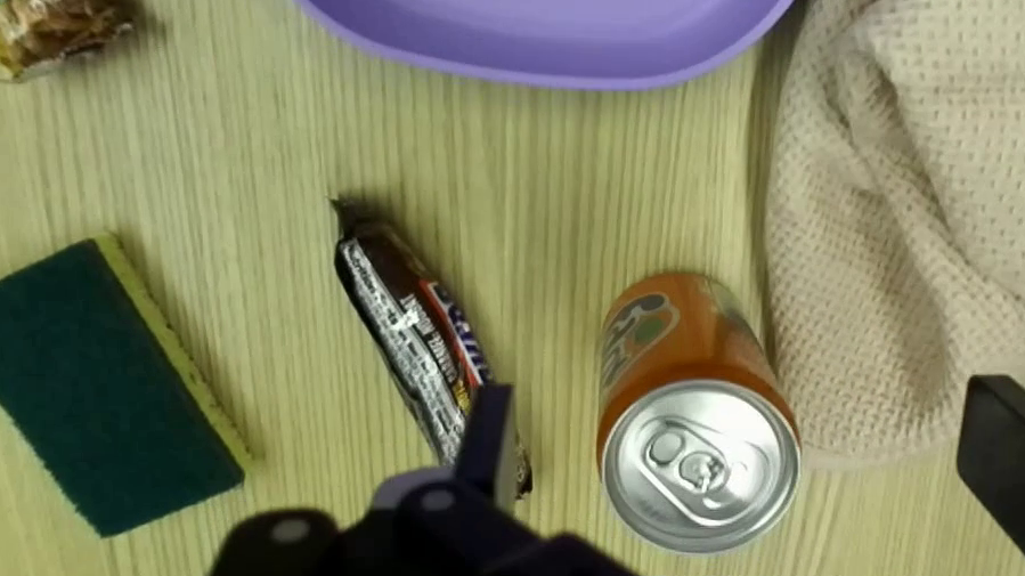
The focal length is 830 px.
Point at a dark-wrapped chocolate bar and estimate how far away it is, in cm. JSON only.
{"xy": [425, 339], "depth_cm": 30.2}
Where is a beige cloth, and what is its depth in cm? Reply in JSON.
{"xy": [904, 181], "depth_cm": 26.4}
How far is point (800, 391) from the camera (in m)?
0.307
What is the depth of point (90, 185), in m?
0.311
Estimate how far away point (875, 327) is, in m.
0.301
